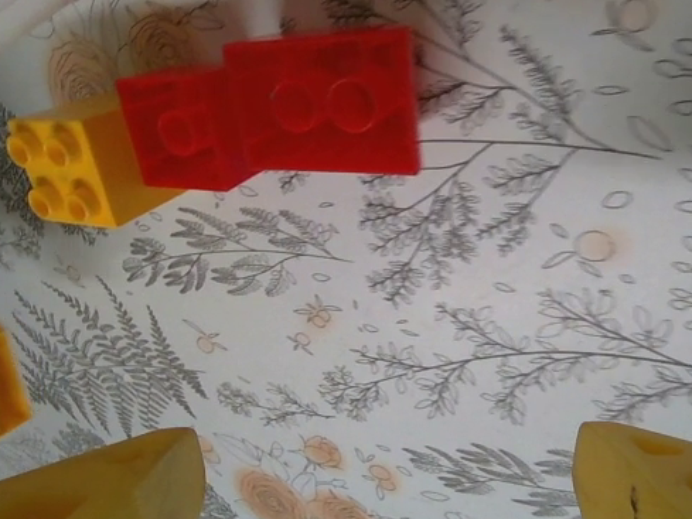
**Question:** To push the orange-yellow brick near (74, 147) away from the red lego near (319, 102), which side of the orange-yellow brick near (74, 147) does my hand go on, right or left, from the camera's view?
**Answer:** right

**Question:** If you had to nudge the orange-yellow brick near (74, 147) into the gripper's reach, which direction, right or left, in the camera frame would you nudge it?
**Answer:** right

